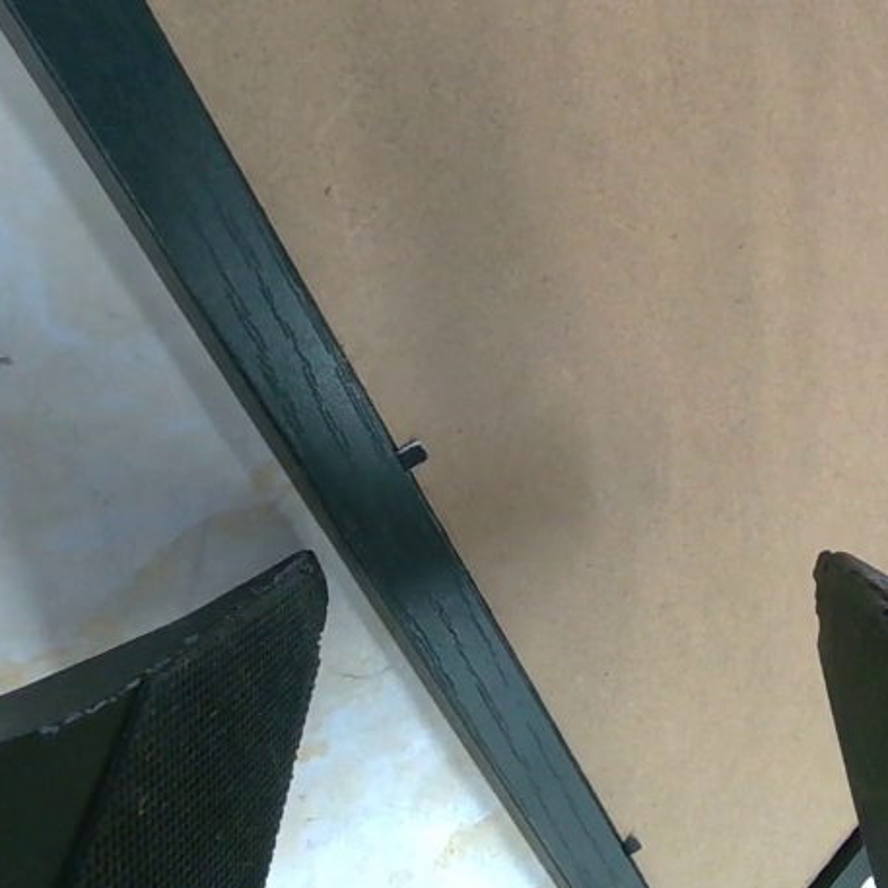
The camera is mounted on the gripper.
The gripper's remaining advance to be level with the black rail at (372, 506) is 1.0 centimetres.
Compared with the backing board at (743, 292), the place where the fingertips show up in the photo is lower.
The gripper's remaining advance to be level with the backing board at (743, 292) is 7.9 centimetres.
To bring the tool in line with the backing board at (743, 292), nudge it right.
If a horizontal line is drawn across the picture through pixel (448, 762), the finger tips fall above it.
